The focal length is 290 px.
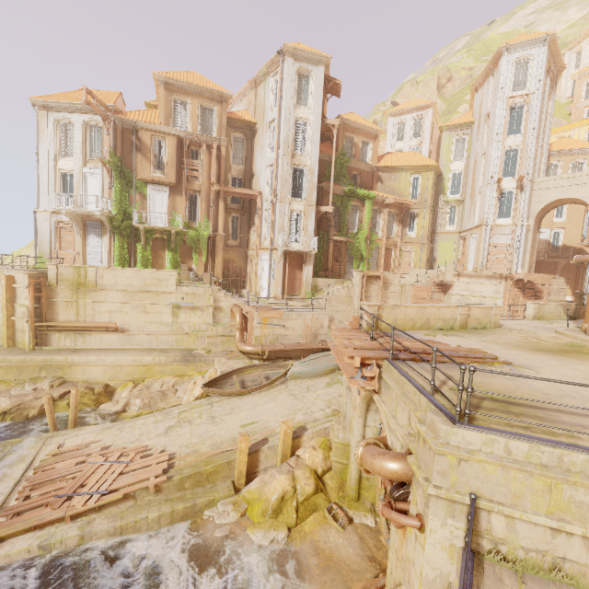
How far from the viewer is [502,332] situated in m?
13.9

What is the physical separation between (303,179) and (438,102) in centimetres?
4196

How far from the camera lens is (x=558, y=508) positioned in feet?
14.1

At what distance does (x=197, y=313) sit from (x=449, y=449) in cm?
1953

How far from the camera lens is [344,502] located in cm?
1098

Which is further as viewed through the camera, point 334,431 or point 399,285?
point 399,285

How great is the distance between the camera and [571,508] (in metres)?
4.26

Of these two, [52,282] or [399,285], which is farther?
[399,285]

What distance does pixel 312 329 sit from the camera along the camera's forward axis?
68.7 ft

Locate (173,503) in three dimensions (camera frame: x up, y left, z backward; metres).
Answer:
(-7.53, 4.35, -10.59)

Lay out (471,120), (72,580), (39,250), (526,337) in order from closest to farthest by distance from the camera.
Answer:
(72,580), (526,337), (39,250), (471,120)

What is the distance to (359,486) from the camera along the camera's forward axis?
36.5ft

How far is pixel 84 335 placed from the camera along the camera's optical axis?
20.2 meters

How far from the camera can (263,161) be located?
2747 cm

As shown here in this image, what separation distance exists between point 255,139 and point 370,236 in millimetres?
15203

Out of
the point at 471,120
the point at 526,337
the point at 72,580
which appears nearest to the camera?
the point at 72,580

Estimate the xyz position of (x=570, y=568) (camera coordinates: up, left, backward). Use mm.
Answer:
(-4009, -4036, -4312)

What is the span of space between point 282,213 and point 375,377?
773 inches

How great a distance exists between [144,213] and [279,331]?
47.5 feet

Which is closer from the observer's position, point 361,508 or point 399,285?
point 361,508

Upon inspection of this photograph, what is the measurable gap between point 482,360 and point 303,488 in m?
7.74

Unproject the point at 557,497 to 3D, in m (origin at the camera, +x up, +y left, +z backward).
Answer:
(-2.97, -3.84, -4.31)

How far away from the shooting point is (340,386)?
55.6 ft
